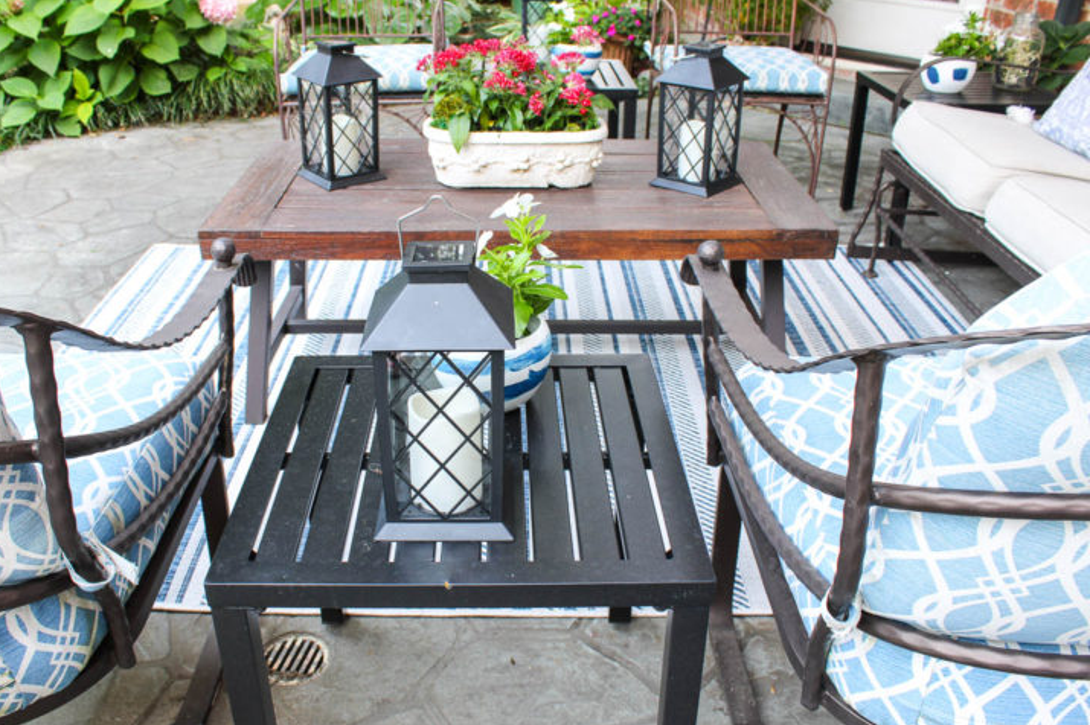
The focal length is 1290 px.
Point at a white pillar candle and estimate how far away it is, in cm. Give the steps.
Position in the image: (444, 450)
Endpoints: (442, 389), (448, 512)
Span in pixels = sqrt((448 - 442)^2 + (512 - 389)^2) = 123 px
Physical span: about 14.3 cm
Depth = focal length * physical span / span in pixels = 1290 * 14.3 / 123 = 150.0 cm
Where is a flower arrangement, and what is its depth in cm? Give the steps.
Position in the image: (506, 90)
Endpoints: (426, 84), (610, 101)
Span in pixels = sqrt((610 - 426)^2 + (101 - 84)^2) = 185 px
Physical span: about 33.6 cm
Depth = focal length * physical span / span in pixels = 1290 * 33.6 / 185 = 234.3 cm
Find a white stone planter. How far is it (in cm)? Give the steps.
Position in the image: (517, 159)
Endpoints: (430, 159), (602, 157)
Span in pixels = sqrt((602 - 430)^2 + (159 - 157)^2) = 172 px
Physical span: about 31.6 cm
Depth = focal length * physical span / span in pixels = 1290 * 31.6 / 172 = 237.0 cm
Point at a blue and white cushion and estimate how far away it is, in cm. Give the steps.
Position in the image: (763, 69)
Endpoints: (651, 51), (827, 79)
Span in pixels = sqrt((827 - 651)^2 + (79 - 51)^2) = 178 px
Physical span: about 47.9 cm
Depth = focal length * physical span / span in pixels = 1290 * 47.9 / 178 = 347.1 cm
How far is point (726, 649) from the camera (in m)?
1.857
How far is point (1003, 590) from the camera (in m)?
1.272
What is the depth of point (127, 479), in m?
1.550
